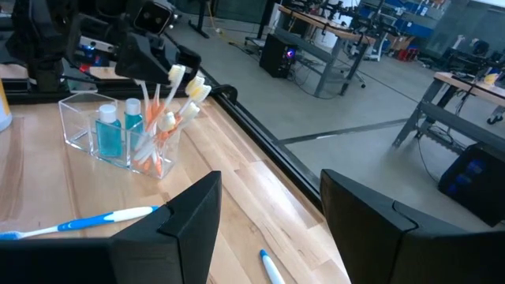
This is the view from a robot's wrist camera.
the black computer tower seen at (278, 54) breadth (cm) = 46.9
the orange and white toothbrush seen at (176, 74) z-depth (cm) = 32.9
